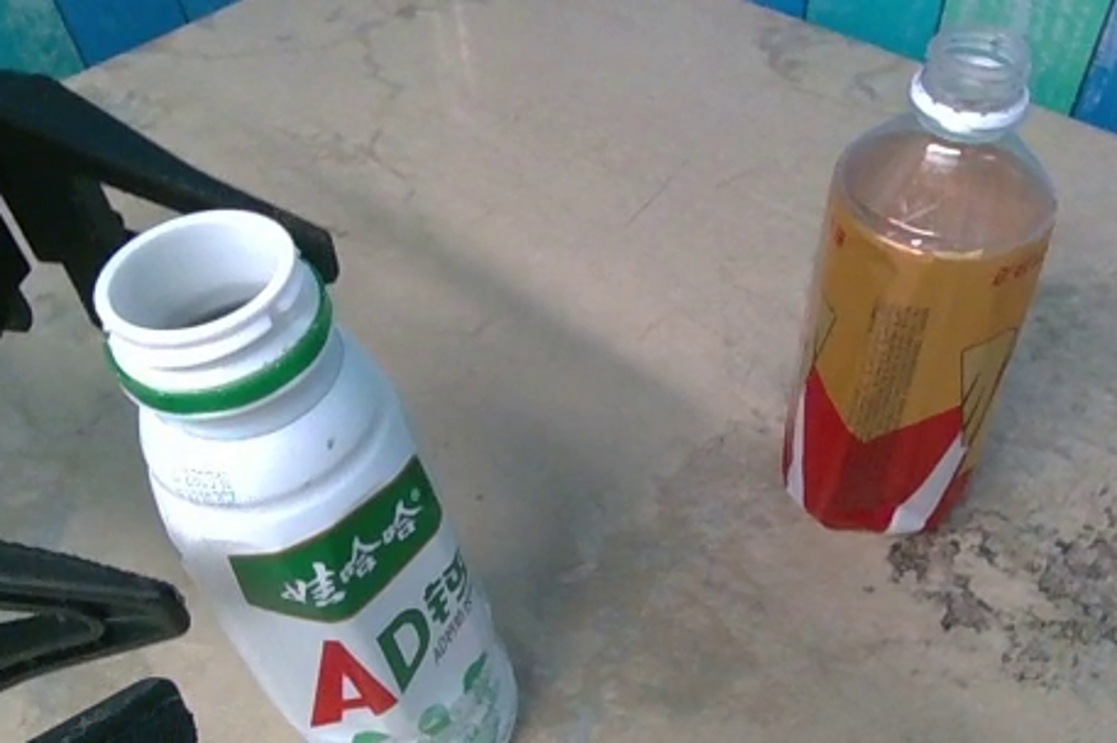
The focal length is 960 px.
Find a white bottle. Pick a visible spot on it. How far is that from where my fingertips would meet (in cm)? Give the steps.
Where the fingertips would meet: at (662, 726), depth ≈ 9.6 cm
White bottle: at (296, 502), depth ≈ 18.9 cm
Forward = object depth − fingertip depth = 18.9 − 9.6 = 9.3 cm
Right of the fingertips ≈ -7.1 cm
Down from the fingertips ≈ -1.2 cm
Straight-line distance = √(forward² + right² + down²) = √(9.3² + (-7.1)² + (-1.2)²) = 11.8 cm
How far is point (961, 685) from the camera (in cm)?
32.5
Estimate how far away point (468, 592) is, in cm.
25.8
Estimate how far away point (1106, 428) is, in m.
0.397
